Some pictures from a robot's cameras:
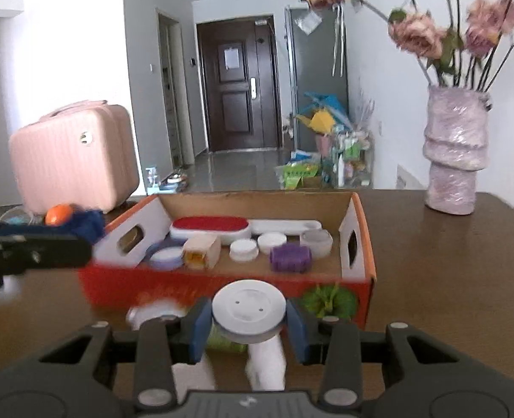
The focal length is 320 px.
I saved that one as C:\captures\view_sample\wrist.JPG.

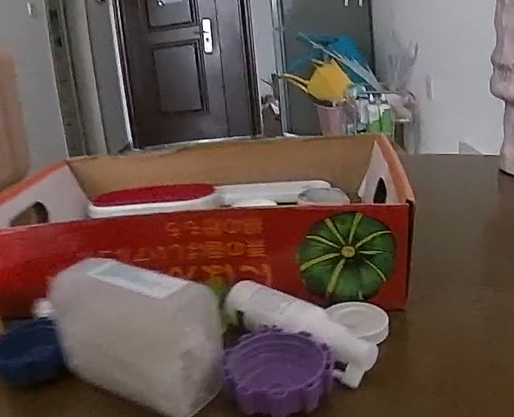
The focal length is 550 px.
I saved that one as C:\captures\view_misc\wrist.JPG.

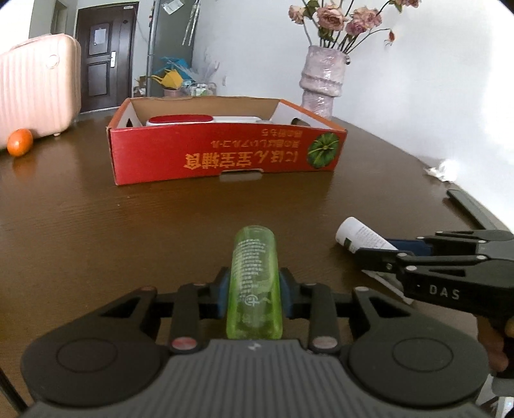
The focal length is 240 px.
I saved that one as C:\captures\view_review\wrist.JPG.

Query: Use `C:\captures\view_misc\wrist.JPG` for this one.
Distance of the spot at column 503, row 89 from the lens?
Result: The spot at column 503, row 89 lies at roughly 24.1 inches from the camera.
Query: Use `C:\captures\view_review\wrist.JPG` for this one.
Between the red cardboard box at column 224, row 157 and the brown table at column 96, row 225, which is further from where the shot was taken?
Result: In terms of distance to the camera, between the brown table at column 96, row 225 and the red cardboard box at column 224, row 157 the larger belongs to the red cardboard box.
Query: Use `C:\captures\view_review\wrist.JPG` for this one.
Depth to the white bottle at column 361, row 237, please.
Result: The range from the camera to the white bottle at column 361, row 237 is 7.7 inches.
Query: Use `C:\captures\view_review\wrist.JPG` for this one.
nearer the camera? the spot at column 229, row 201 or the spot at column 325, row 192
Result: Between the spot at column 229, row 201 and the spot at column 325, row 192, the one more in the foreground is the spot at column 229, row 201.
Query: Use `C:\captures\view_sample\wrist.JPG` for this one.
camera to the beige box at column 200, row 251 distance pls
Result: The camera is separated from the beige box at column 200, row 251 by 15.8 inches.
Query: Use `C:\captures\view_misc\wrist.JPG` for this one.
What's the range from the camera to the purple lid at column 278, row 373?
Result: Relative to the camera, the purple lid at column 278, row 373 sits at a depth of 9.8 inches.
